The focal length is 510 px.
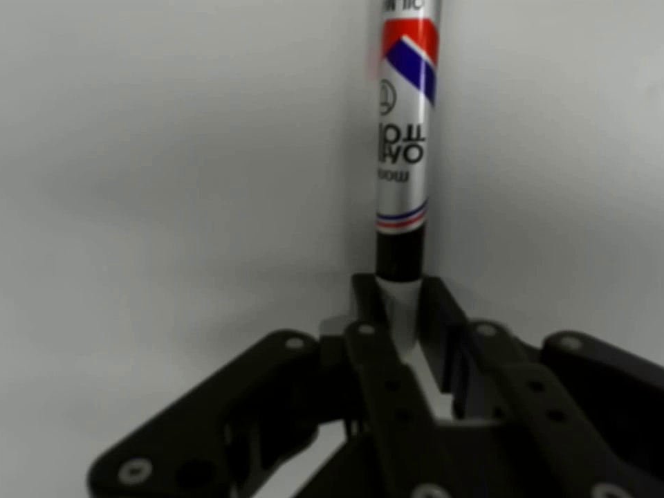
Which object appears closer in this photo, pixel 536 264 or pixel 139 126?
pixel 139 126

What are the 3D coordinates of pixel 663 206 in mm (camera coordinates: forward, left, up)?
(174, -110, 14)

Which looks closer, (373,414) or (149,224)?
(373,414)

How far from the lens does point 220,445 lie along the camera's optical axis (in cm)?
8.9

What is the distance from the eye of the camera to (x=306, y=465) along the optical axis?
193 mm

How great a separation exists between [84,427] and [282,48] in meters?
0.148

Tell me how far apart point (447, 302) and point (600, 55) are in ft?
0.285

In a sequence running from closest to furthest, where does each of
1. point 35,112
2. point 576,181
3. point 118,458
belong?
point 118,458, point 35,112, point 576,181

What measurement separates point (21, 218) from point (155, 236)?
0.041 m

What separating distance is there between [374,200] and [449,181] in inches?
0.97

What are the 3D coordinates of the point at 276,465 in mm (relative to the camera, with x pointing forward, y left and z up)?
(114, 13, -49)

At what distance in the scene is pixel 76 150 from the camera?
148 mm

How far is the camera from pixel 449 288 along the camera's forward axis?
0.176m

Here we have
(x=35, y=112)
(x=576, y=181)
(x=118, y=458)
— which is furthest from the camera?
(x=576, y=181)

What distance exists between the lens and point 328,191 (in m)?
0.160

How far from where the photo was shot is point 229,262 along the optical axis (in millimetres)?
164

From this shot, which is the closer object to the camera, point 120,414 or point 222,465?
point 222,465

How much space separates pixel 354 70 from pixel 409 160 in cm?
3.2

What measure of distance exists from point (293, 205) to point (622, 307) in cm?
12.3

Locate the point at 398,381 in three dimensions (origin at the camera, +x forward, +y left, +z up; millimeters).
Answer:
(100, -13, -26)

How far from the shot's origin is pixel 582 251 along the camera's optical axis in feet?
0.578

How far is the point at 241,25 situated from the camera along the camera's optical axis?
142mm

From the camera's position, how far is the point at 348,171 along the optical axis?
0.159 metres
